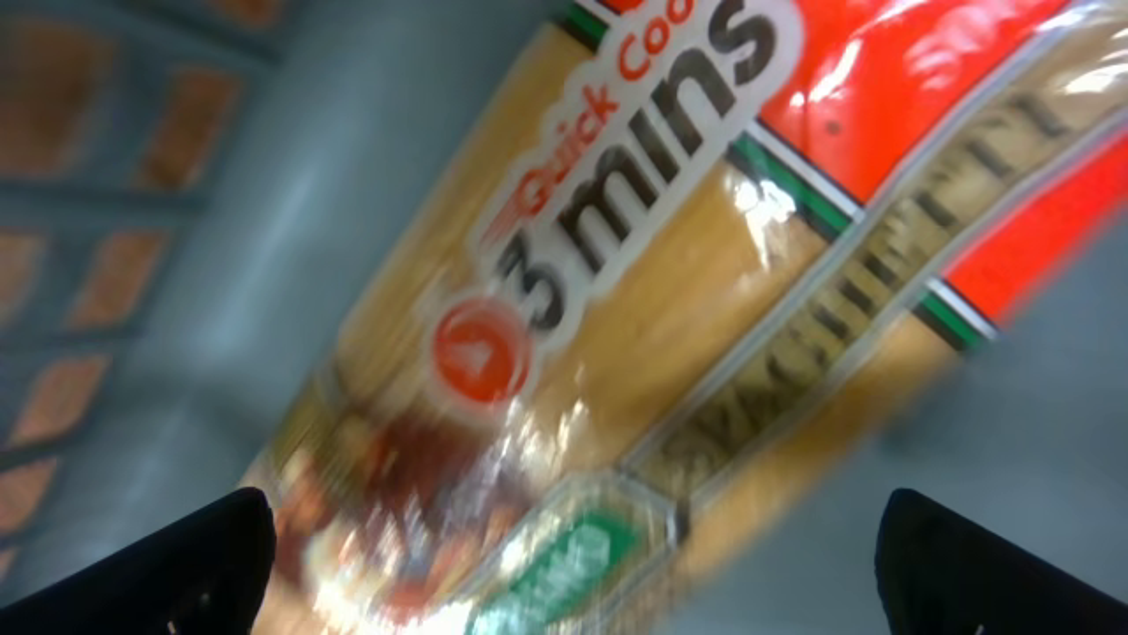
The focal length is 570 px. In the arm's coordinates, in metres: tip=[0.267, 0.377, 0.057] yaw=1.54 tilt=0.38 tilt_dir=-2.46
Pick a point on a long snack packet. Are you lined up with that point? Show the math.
Long snack packet: pixel (769, 187)
Going straight down, the gripper lands at: (568, 509)
Error right in the picture ~ 0.029 m
Error up in the picture ~ 0.054 m
Picture right, in the arm's axes = (cos(yaw), sin(yaw)) = (cos(1.54), sin(1.54)) = (0.031, 1.000)
Picture up, in the arm's axes = (-sin(yaw), cos(yaw)) = (-1.000, 0.031)
Move = error right * picture right + error up * picture up = 0.029 * (0.031, 1.000) + 0.054 * (-1.000, 0.031) = (-0.053, 0.031) m
New position = tip + move = (0.267, 0.377) + (-0.053, 0.031) = (0.214, 0.408) m
Length of the move = sqrt((-0.053)**2 + 0.031**2) = 0.061 m
Lined up (within 0.02 m)? 0.061 >= 0.02, so no
